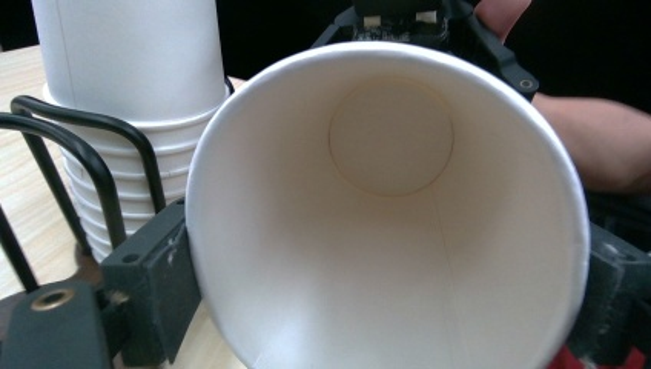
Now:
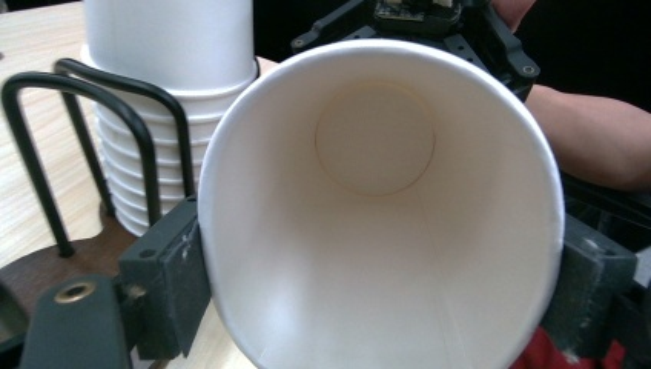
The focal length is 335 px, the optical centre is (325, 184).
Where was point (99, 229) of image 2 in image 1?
[73, 270]
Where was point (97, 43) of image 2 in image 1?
[54, 79]
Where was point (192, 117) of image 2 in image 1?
[160, 148]
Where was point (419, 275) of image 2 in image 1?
[403, 305]
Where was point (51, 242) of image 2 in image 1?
[19, 288]
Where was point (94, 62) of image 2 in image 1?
[54, 99]
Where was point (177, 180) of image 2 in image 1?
[149, 214]
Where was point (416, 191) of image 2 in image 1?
[398, 210]
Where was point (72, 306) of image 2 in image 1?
on the gripper
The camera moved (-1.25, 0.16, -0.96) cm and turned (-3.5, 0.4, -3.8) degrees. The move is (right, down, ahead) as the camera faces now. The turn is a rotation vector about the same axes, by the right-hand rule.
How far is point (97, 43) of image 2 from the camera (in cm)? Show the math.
Same point in image 1: (54, 79)
Lens distortion: small
With the camera's turn undone = (54, 79) rotated by (3.5, -0.4, 3.8) degrees = (52, 37)
Disparity in x = 52 - 97 = -45 px
Pixels from centre = 52 - 325 = -273 px
Depth = (focal length * move right - pixels from centre * move ahead) / disparity = (335 * (-1.25) - (-273) * (-0.96)) / (-45) = (-418.75 - 262.08) / (-45) = -680.83 / (-45) = 15.1 cm
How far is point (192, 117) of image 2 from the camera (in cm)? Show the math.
Same point in image 1: (160, 148)
Lens distortion: small
With the camera's turn undone = (160, 148) rotated by (3.5, -0.4, 3.8) degrees = (159, 116)
Disparity in x = 159 - 192 = -33 px
Pixels from centre = 159 - 325 = -166 px
Depth = (focal length * move right - pixels from centre * move ahead) / disparity = (335 * (-1.25) - (-166) * (-0.96)) / (-33) = (-418.75 - 159.36) / (-33) = -578.11 / (-33) = 17.5 cm
